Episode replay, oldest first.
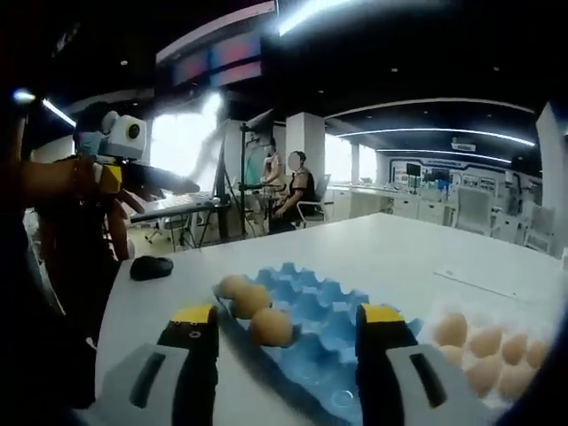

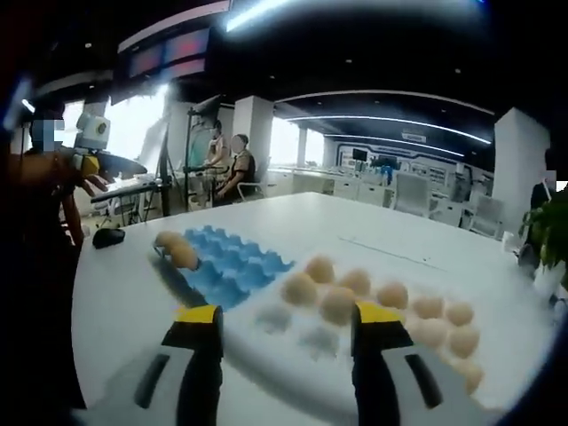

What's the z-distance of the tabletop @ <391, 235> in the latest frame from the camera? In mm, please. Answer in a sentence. The tabletop @ <391, 235> in the latest frame sits about 497 millimetres away.
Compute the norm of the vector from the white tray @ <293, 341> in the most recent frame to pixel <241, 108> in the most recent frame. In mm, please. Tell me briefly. About 4884 millimetres, straight-line.
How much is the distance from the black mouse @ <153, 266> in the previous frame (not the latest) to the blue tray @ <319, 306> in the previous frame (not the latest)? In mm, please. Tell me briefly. roughly 310 millimetres
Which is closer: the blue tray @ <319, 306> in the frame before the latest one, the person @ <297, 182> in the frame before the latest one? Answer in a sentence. I'd say the blue tray.
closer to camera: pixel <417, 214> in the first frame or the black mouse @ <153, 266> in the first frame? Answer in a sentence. That's the black mouse @ <153, 266> in the first frame.
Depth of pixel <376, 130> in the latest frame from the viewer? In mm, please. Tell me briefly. Estimated at 5305 millimetres.
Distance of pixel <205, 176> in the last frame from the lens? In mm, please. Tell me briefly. 2035 millimetres, roughly.
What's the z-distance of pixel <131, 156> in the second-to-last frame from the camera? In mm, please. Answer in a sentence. The camera is 193 millimetres from pixel <131, 156> in the second-to-last frame.
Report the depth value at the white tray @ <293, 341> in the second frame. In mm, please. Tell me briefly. 141 millimetres.
